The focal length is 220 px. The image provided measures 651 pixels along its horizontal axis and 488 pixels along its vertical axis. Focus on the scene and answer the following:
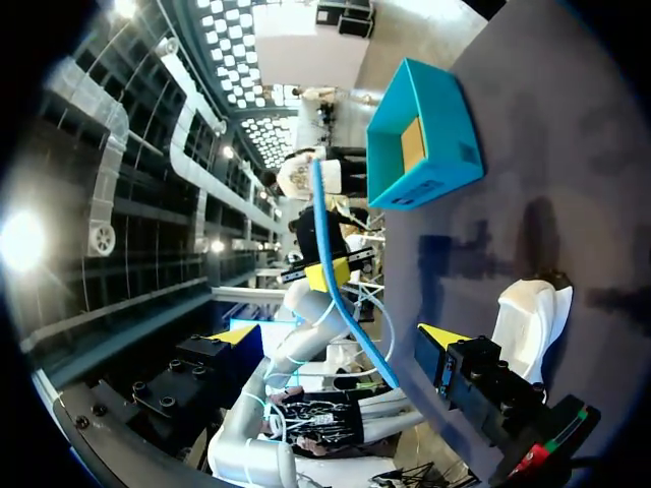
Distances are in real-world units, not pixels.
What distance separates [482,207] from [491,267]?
119 mm

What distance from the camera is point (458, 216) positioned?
1.423 ft

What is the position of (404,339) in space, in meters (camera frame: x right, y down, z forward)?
(0.228, 0.316, 0.689)

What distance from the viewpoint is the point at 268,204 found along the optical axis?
23.825ft

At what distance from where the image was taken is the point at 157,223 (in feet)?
11.366

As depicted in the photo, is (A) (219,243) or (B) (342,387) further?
(A) (219,243)

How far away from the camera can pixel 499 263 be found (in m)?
0.307

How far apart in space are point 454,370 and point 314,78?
20.743 feet

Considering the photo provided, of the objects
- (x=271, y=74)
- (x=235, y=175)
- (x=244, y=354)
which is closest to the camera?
(x=244, y=354)

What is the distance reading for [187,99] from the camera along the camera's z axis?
3.107m

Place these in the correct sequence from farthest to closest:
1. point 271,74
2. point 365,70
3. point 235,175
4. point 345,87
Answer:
point 235,175 > point 345,87 > point 271,74 > point 365,70

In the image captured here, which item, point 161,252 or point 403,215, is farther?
point 161,252

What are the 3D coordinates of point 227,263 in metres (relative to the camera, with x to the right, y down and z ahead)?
(-3.838, 0.474, 6.595)

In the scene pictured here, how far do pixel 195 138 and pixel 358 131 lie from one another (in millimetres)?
4305

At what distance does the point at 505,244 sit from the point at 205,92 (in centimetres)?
685.7

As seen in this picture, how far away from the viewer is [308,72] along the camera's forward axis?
406.4 centimetres

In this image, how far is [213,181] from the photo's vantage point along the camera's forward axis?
5.309 m

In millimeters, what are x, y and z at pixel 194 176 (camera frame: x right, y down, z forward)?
(-3775, -1915, 4408)

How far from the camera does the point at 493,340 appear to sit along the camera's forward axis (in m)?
0.218

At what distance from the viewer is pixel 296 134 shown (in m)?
6.292

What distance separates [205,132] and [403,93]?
6.441 meters

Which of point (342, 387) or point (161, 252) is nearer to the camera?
point (342, 387)

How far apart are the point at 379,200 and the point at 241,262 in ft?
23.677
